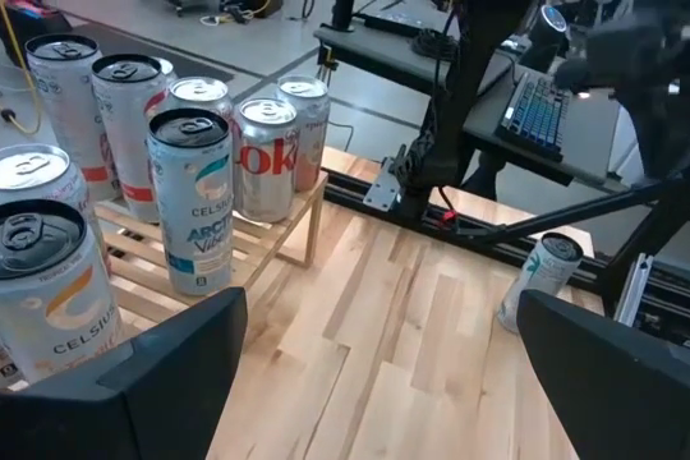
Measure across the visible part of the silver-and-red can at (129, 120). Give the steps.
Actual span ≈ 14.2 cm
Opposite edges: (129, 55), (129, 206)
Span in pixels = 206 - 55 = 151 px
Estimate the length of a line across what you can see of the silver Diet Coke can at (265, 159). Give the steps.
Actual span ≈ 12.6 cm
Opposite edges: (262, 221), (269, 99)
Span in pixels = √((269 - 262)² + (221 - 99)²) = 122 px
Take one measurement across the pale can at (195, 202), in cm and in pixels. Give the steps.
Actual span ≈ 5.3 cm
Opposite edges: (159, 202), (231, 202)
Span in pixels = 231 - 159 = 72 px
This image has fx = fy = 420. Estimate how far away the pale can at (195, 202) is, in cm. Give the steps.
Distance = focal length × actual span / span in pixels = 420 × 5.3 / 72 = 30.9 cm
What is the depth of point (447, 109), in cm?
58.7
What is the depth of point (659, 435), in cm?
6.5
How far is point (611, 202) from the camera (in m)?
0.609
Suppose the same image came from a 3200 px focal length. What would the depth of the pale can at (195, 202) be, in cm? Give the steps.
Distance = focal length × actual span / span in pixels = 3200 × 5.3 / 72 = 235.6 cm
